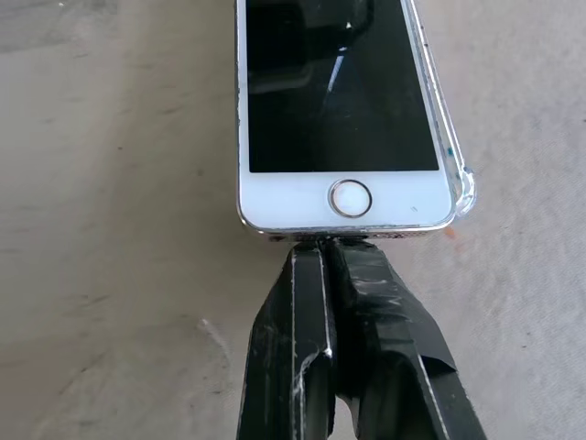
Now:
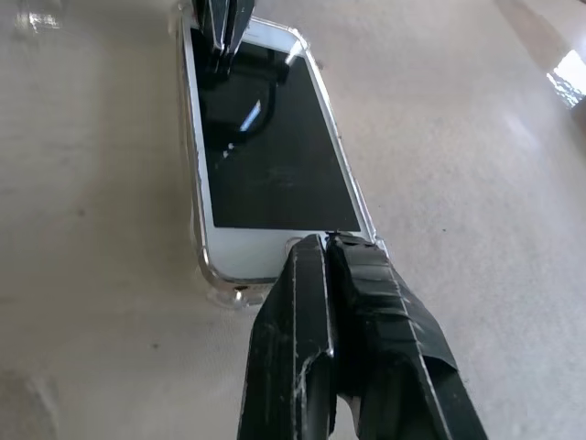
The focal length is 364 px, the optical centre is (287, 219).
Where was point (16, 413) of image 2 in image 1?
[198, 350]
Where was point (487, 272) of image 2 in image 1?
out of view
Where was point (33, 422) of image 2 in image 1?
[211, 356]
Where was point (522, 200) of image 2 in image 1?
out of view
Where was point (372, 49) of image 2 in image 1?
out of view
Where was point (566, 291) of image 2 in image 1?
out of view
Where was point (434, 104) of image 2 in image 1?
out of view
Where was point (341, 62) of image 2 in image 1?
out of view
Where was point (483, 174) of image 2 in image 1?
out of view
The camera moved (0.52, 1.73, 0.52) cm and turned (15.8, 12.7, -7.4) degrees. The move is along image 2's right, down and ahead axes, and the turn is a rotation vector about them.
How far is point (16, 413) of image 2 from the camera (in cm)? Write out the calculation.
In image 1: (198, 350)
Lens distortion: small
Without the rotation = (198, 350) rotated by (-15.8, -12.7, 7.4) degrees = (54, 478)
Disparity in y = 478 − 413 = 65 px
Pixels from centre = 478 − 219 = 259 px
Depth = (focal length × move down − pixels from centre × move ahead) ÷ disparity = (364 × 1.73 − 259 × 0.52) ÷ 65 = (629.72 − 134.68) ÷ 65 = 495.04 ÷ 65 = 7.6 cm
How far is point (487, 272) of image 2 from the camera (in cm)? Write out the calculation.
In image 1: out of view, so can't triangulate
Estimated depth ≈ 13.2 cm
